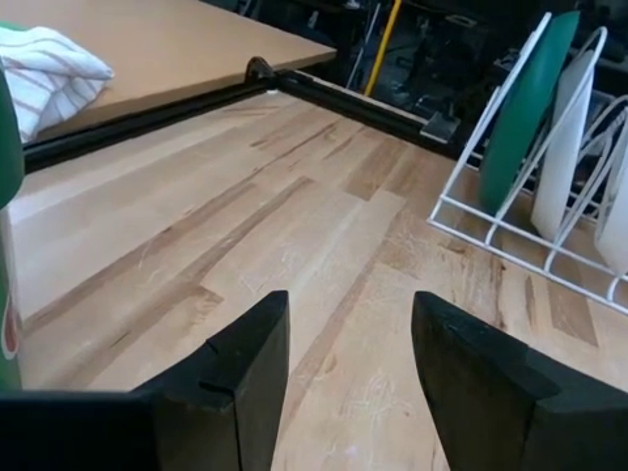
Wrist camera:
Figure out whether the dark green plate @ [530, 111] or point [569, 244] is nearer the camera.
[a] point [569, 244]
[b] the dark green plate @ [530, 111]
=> [b] the dark green plate @ [530, 111]
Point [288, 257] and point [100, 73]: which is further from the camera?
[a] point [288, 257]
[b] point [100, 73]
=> [b] point [100, 73]
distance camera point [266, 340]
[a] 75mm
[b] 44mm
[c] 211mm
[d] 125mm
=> [a] 75mm
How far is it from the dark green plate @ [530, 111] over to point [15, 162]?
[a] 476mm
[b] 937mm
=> [a] 476mm
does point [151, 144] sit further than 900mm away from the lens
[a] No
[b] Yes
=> [a] No
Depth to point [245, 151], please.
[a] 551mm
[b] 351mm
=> [a] 551mm
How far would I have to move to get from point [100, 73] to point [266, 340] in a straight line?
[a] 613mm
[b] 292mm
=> [a] 613mm
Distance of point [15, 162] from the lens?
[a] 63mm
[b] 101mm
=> [b] 101mm
